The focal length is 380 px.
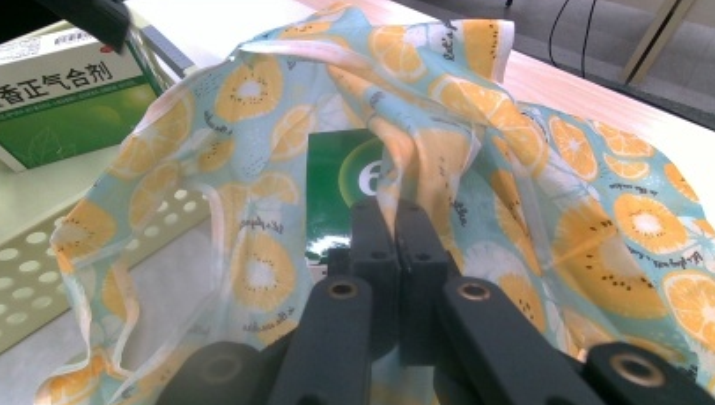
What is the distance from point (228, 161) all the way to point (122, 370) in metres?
0.14

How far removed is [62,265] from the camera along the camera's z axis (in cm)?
19.5

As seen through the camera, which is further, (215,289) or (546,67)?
(546,67)

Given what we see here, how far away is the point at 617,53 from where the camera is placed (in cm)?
140.6

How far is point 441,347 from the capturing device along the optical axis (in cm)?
7.6

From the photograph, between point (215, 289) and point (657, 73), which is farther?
point (657, 73)

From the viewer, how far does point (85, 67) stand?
28.3 cm

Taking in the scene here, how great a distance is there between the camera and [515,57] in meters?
0.42

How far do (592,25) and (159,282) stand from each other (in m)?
1.80

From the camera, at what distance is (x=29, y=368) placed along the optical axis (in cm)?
22.4

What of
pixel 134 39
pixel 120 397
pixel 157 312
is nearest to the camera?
pixel 120 397

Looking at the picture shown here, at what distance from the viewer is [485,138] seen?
16.5 centimetres

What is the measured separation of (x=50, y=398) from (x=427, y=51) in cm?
26.5

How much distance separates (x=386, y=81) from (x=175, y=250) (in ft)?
0.64

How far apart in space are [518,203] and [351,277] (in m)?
0.12

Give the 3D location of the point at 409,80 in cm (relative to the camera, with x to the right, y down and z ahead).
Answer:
(2.3, -5.4, 16.9)

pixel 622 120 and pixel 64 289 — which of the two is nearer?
pixel 64 289

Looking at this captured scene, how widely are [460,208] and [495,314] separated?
0.336 feet

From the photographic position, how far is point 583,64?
4.534 feet

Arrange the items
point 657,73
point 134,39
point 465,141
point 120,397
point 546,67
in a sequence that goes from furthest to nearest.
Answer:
1. point 657,73
2. point 546,67
3. point 134,39
4. point 120,397
5. point 465,141

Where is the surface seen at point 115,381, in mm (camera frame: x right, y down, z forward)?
(-138, 102, 212)

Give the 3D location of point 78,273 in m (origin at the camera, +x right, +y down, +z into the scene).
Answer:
(-0.150, 0.039, 0.201)

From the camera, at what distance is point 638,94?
1.28m
